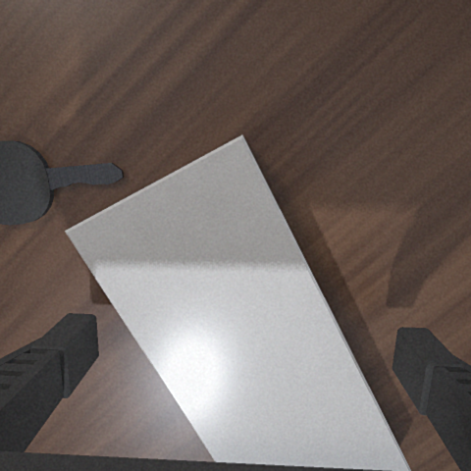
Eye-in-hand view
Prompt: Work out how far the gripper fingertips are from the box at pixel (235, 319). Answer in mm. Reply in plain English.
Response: About 10mm straight-line.

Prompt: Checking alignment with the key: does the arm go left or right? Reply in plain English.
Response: Should be left.

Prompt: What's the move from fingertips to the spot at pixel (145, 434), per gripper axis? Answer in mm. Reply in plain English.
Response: 40mm left, 51mm down and 17mm forward to reach the spot at pixel (145, 434).

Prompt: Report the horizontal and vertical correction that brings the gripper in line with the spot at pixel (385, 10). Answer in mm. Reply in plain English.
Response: The offset is 42mm right and 102mm up.

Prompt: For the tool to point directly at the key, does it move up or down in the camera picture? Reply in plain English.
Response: The answer is up.

